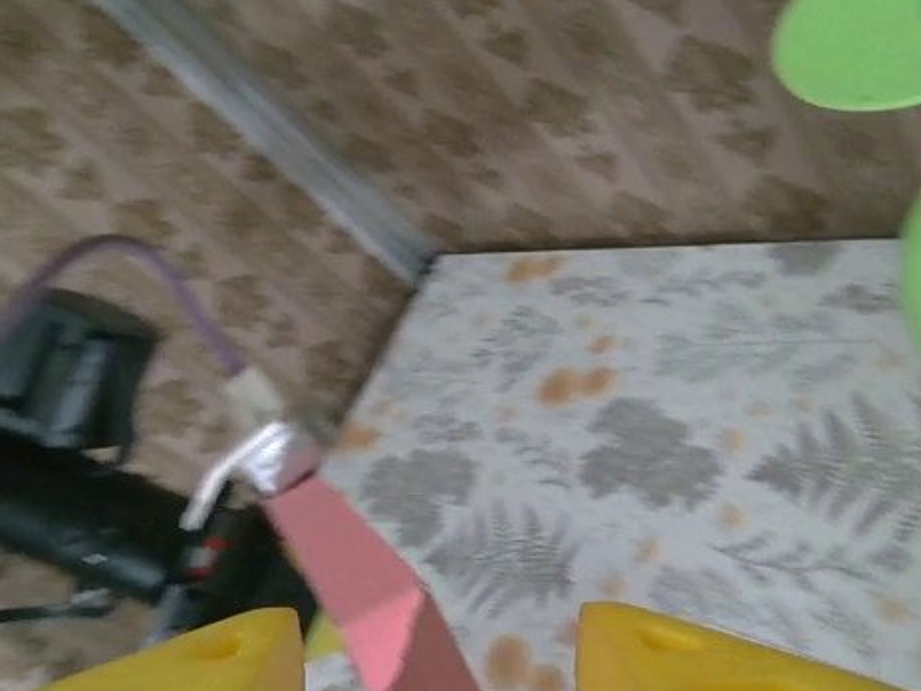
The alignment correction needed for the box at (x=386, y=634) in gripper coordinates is 12 mm to the left and 81 mm down.
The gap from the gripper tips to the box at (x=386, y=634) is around 115 mm.
